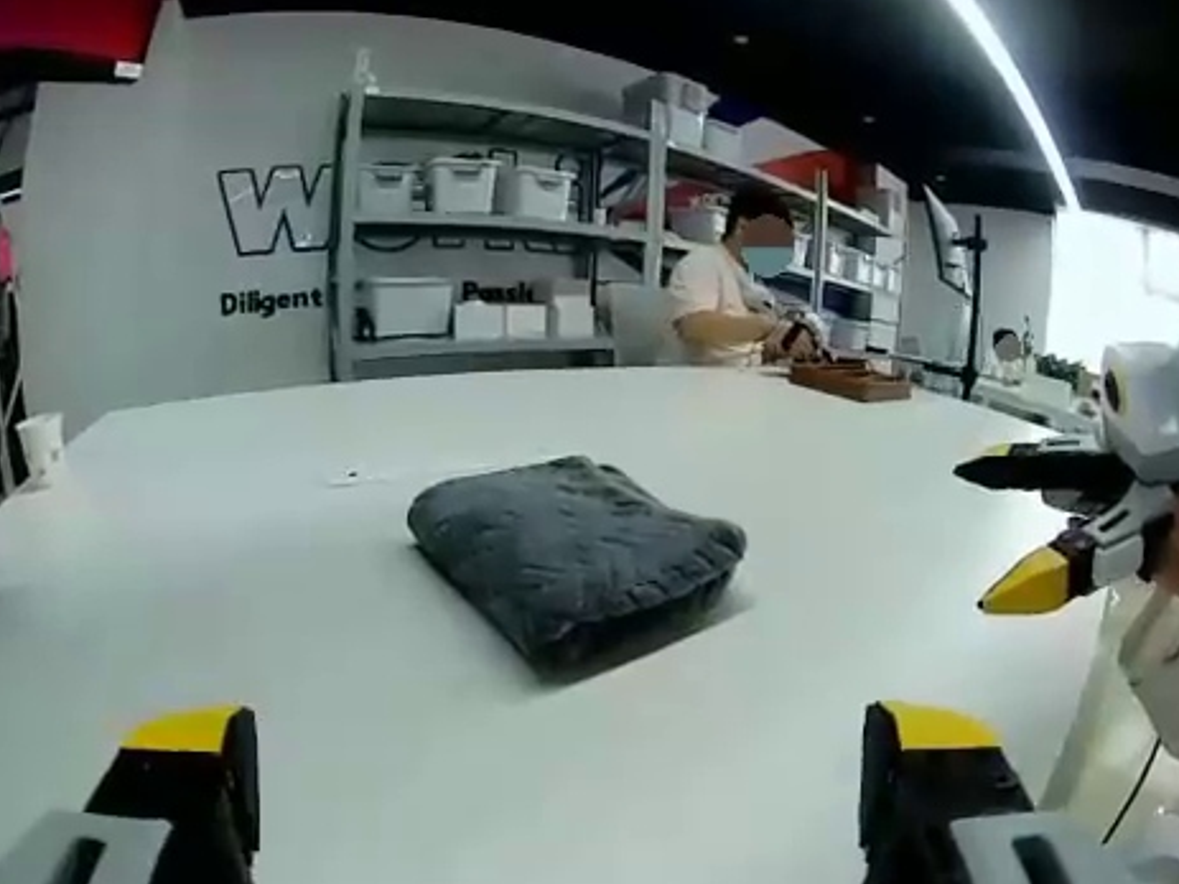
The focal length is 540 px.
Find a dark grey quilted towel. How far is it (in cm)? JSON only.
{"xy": [564, 551], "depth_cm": 32.5}
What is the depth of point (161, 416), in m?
0.790
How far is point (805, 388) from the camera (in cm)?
134.0
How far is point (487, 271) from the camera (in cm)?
258.2
